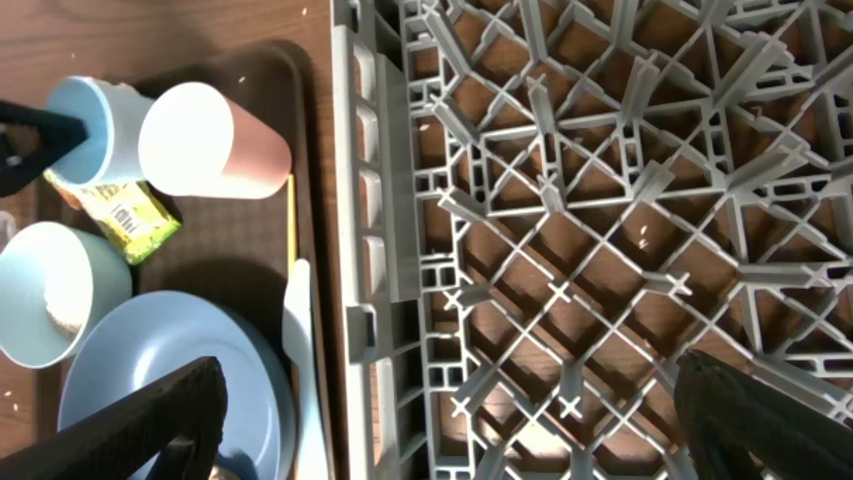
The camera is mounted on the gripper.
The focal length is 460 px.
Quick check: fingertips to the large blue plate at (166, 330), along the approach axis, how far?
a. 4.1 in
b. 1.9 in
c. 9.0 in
c
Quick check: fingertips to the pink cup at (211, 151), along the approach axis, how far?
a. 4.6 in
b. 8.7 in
b
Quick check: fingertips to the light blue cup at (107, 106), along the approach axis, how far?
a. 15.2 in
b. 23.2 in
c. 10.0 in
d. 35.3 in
c
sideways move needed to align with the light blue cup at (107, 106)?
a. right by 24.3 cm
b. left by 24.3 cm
b
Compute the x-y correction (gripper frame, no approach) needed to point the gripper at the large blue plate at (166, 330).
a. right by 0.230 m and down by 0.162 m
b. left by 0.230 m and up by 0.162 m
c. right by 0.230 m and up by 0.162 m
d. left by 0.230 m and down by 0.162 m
d
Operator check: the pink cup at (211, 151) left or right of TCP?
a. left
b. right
a
